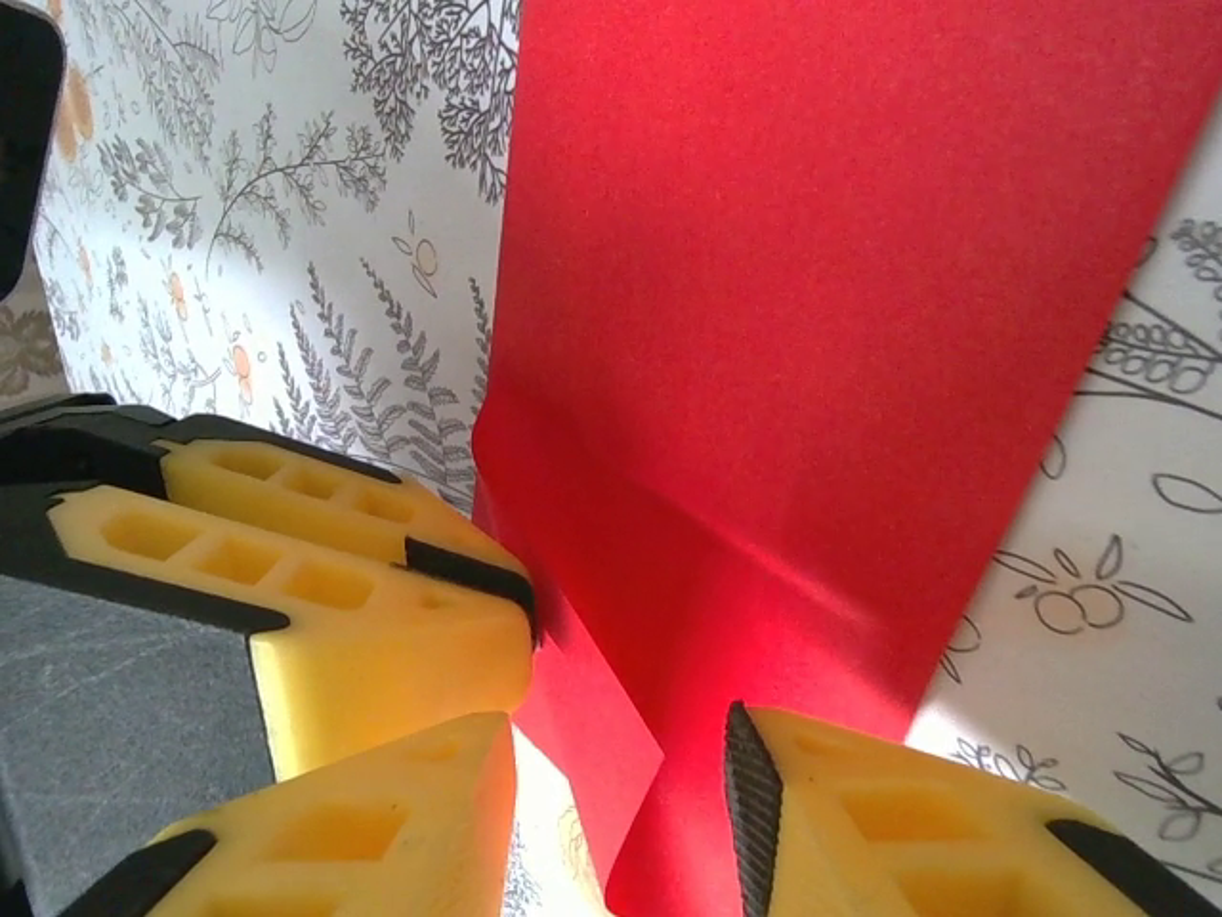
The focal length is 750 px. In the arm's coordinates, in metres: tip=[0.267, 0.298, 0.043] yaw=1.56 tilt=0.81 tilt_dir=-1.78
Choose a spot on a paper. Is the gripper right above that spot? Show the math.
Paper: pixel (860, 287)
Spot straight below the gripper: (767, 648)
Error right in the image ≈ 0.011 m
Error up in the image ≈ 0.054 m
Image right, in the arm's axes = (cos(yaw), sin(yaw)) = (cos(1.56), sin(1.56)) = (0.011, 1.000)
Image up, in the arm's axes = (-sin(yaw), cos(yaw)) = (-1.000, 0.011)
Move = error right × image right + error up × image up = 0.011 × (0.011, 1.000) + 0.054 × (-1.000, 0.011) = (-0.054, 0.012) m
Target = tip + move = (0.267, 0.298) + (-0.054, 0.012) = (0.213, 0.310) m
Length of the move = √((-0.054)² + 0.012²) = 0.055 m
Lined up (within 0.02 m)? 0.055 ≥ 0.02, so no
